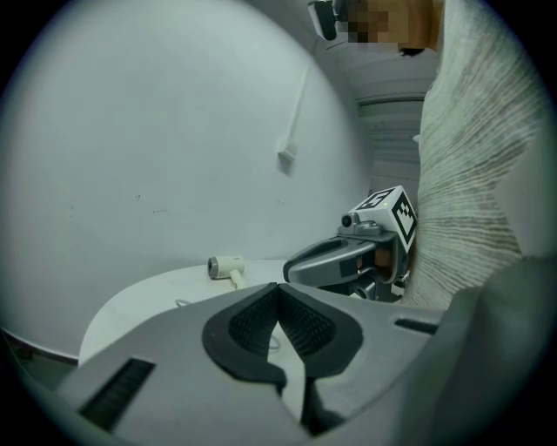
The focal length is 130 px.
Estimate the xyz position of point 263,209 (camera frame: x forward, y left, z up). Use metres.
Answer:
(0.608, 0.067, 0.058)

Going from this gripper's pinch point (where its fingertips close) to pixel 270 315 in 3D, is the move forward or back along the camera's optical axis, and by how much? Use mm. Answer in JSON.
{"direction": "back", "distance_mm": 19}

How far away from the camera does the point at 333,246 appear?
17.9cm

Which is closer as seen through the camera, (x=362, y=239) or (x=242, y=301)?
(x=242, y=301)

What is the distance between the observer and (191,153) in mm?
363

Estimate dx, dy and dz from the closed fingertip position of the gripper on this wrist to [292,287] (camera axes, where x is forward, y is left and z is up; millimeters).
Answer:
(-14, -4, 2)

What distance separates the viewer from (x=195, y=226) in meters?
0.424

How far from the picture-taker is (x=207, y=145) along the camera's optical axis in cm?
38.8

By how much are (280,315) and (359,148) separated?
1.886m

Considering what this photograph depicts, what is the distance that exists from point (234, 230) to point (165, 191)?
0.963 ft

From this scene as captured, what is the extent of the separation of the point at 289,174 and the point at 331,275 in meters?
0.627

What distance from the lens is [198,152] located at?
377 millimetres

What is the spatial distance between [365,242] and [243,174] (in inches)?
19.40

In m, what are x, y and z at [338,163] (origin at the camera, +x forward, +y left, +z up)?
(1.010, -0.515, 0.501)

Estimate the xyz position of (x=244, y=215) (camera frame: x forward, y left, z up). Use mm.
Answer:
(549, 143, 27)

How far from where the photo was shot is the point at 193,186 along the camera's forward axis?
1.297ft

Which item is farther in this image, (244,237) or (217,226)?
(244,237)

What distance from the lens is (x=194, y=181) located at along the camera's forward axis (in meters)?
0.393

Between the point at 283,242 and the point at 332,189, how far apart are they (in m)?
0.625

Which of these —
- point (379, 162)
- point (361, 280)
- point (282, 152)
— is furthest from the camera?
point (379, 162)

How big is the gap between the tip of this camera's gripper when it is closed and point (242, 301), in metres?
0.046

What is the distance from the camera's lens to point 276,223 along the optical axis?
0.683 metres

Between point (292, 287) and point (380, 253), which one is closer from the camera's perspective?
point (292, 287)

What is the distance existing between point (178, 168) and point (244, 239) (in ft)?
1.240

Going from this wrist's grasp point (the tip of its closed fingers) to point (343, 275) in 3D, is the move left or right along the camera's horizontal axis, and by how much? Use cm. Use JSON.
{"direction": "right", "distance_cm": 5.9}

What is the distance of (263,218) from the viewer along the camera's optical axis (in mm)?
619

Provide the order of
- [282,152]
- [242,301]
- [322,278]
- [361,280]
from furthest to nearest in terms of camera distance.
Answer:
[282,152] → [361,280] → [322,278] → [242,301]
